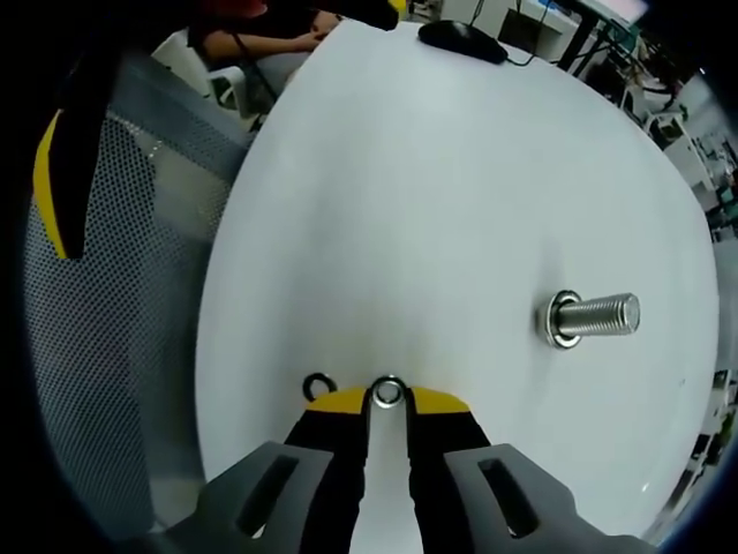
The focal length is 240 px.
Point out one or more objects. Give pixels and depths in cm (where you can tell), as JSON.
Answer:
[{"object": "upright bolt", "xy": [594, 315]}, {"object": "washer", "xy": [390, 391], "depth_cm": 12.3}]

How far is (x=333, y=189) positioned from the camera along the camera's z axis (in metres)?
0.144

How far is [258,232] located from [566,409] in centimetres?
24.3

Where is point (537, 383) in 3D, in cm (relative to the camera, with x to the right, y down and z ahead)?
(10.1, 6.5, 12.2)

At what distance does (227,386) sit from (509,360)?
0.569ft

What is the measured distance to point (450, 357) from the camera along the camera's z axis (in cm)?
12.6

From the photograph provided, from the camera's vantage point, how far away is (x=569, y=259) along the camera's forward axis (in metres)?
0.136

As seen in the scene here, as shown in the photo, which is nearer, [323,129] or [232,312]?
[232,312]

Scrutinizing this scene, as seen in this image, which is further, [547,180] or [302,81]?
[302,81]

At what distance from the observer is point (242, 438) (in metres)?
0.117

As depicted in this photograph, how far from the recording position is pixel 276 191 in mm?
145

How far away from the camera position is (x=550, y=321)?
0.370 ft

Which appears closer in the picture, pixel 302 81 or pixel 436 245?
pixel 436 245

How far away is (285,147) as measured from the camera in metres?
0.152

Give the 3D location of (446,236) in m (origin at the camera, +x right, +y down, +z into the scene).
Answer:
(0.040, -0.027, 0.138)

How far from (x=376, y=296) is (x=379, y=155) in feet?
0.308

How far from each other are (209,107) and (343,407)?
209 millimetres

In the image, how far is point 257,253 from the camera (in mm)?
138
